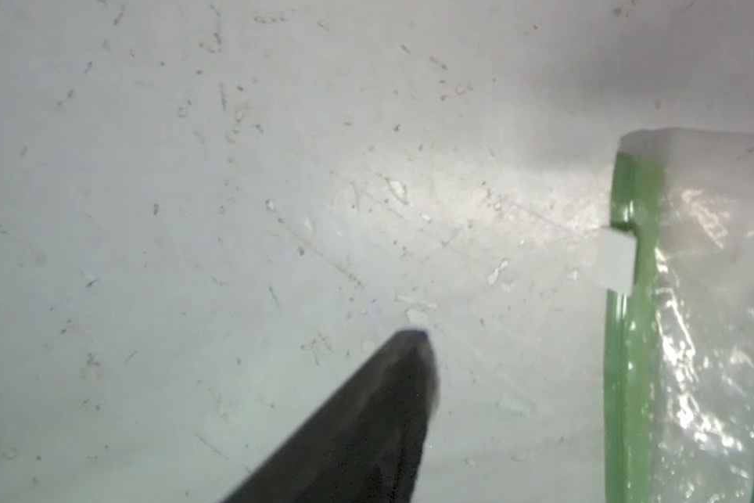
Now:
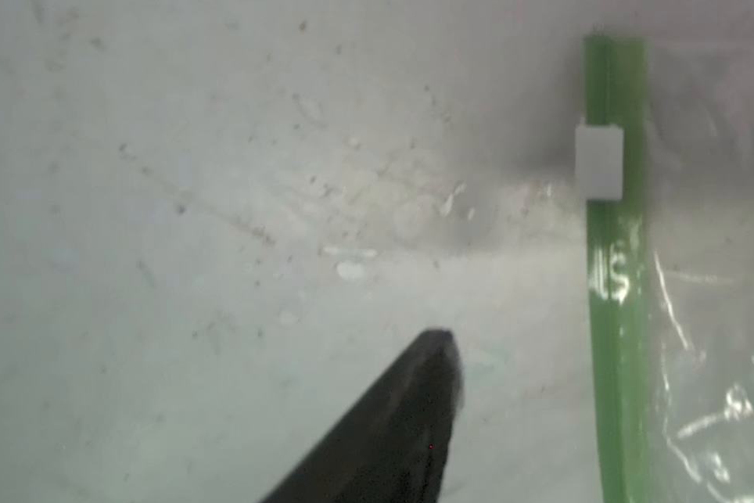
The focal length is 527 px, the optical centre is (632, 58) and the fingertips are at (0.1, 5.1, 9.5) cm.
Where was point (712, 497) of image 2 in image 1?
out of view
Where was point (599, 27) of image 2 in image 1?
[623, 150]
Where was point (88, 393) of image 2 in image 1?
[227, 377]
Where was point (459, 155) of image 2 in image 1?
[505, 238]
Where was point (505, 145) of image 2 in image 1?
[542, 235]
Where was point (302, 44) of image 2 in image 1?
[395, 141]
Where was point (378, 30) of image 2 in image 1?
[451, 136]
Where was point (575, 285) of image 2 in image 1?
[593, 357]
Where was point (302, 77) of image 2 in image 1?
[393, 165]
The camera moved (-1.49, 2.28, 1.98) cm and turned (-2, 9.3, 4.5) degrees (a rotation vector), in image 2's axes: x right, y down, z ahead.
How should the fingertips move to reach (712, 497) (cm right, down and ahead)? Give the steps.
Same point in image 1: out of view, so can't triangulate
Depth by eye ≈ 14.5 cm
Right of the camera ≈ 2.2 cm
Down from the camera ≈ 11.3 cm
Offset = (right, down, depth) − fingertips = (2.2, 11.3, 14.5) − (0.1, 5.1, 9.5) = (2.1, 6.2, 5.0) cm
Between the fingers? no
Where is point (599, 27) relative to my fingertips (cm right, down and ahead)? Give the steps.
Same point in image 1: (623, 150)
Lens distortion: small, but non-square pixels can throw off triangulation
Depth by eye ≈ 10.7 cm
Right of the camera = (x − centre x) × depth / focal length = (599 − 632) × 10.7 / 527 = -0.7 cm
Down from the camera = (y − centre y) × depth / focal length = (27 − 58) × 10.7 / 527 = -0.6 cm
Offset = (right, down, depth) − fingertips = (-0.7, -0.6, 10.7) − (0.1, 5.1, 9.5) = (-0.8, -5.7, 1.2) cm
Between the fingers? no
